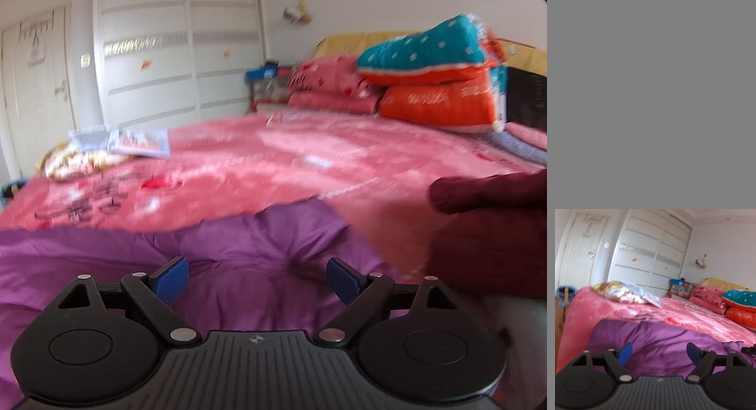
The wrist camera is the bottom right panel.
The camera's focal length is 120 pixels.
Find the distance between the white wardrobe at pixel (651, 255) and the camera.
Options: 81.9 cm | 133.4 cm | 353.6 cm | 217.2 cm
217.2 cm
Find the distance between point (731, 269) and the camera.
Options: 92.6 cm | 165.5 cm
165.5 cm
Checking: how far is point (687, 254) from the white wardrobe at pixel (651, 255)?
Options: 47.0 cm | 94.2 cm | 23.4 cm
94.2 cm
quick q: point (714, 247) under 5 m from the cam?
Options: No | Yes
Yes
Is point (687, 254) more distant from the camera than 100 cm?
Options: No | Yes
Yes
